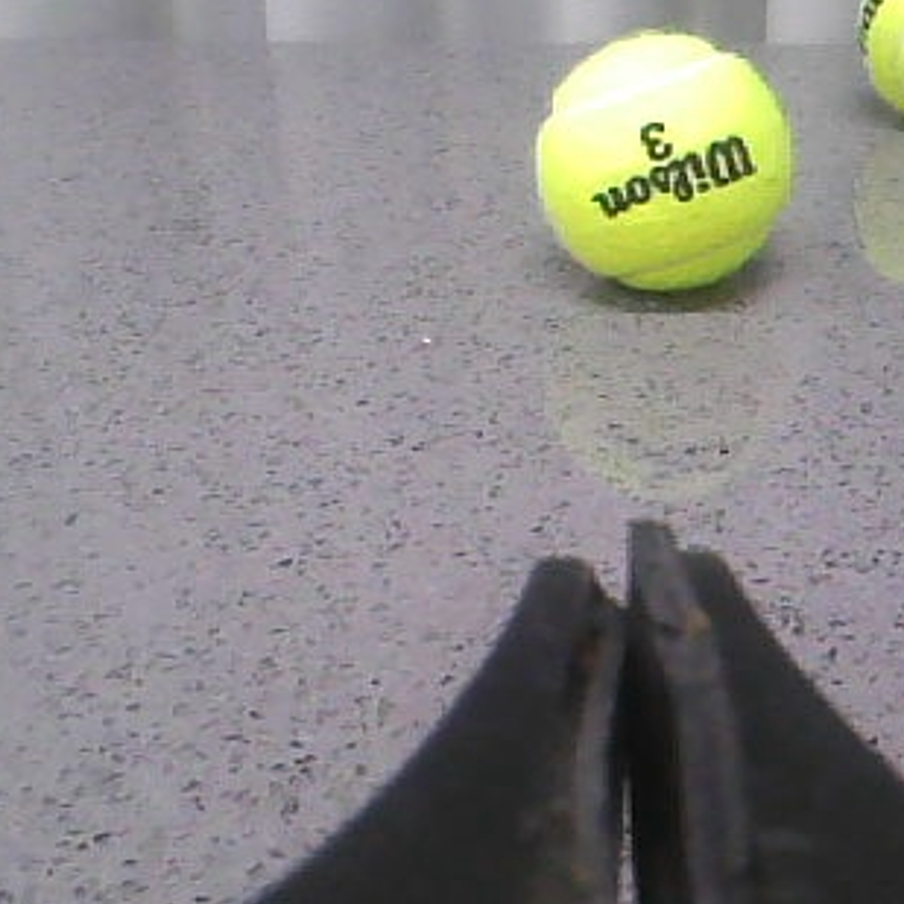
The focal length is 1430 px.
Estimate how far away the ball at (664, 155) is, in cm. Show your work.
Real size ≈ 6.7 cm
Edges: (664, 33), (664, 291)
Size in the image = 291 - 33 = 258 px
Distance from the camera = focal length × real size / size in the image = 1430 × 6.7 / 258 = 37.1 cm
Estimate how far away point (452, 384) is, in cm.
34.2
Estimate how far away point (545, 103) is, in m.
0.57
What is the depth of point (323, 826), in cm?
21.1
